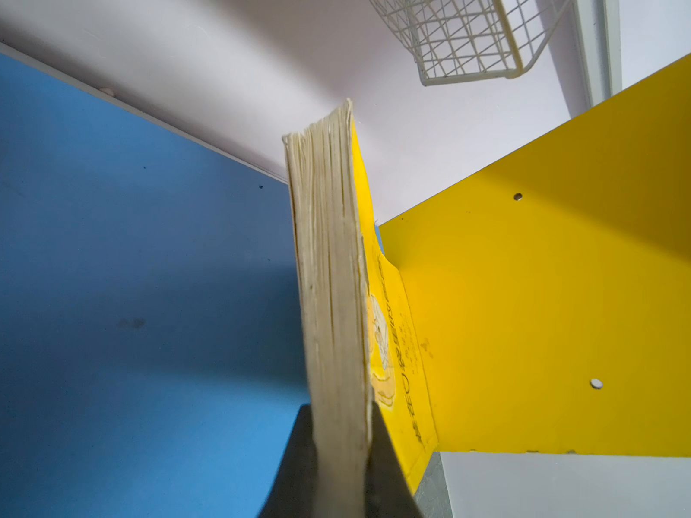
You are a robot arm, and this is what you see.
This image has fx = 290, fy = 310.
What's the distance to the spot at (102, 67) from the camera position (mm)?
288mm
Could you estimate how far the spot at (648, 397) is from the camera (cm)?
17.0cm
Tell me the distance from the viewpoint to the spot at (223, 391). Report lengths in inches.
5.7in
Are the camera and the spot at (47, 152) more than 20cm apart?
no
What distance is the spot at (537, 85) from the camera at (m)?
0.405m
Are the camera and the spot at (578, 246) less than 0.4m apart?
yes
